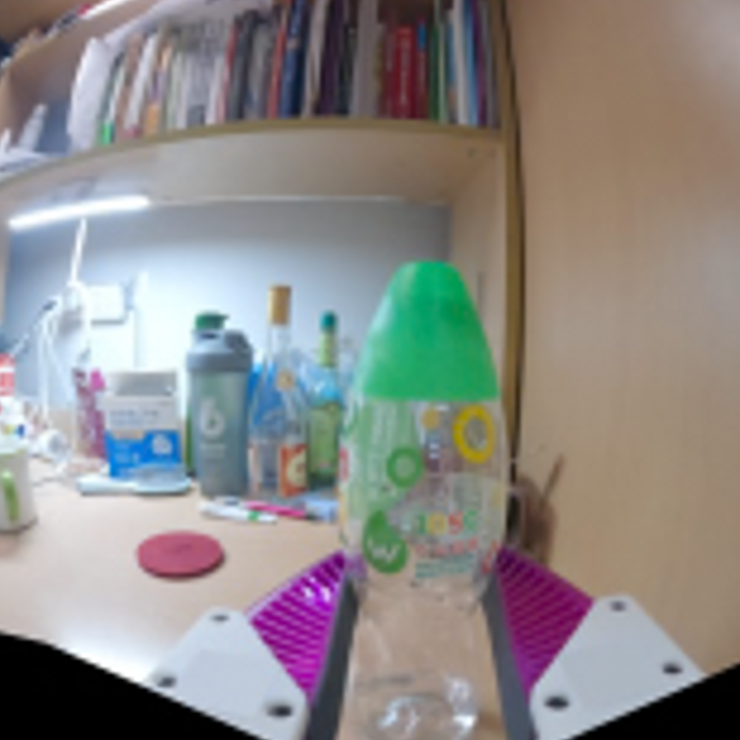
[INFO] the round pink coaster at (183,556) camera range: 34 cm
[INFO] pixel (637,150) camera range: 22 cm
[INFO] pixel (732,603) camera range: 12 cm
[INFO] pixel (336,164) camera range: 52 cm
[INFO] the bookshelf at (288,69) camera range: 42 cm
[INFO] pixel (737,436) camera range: 15 cm
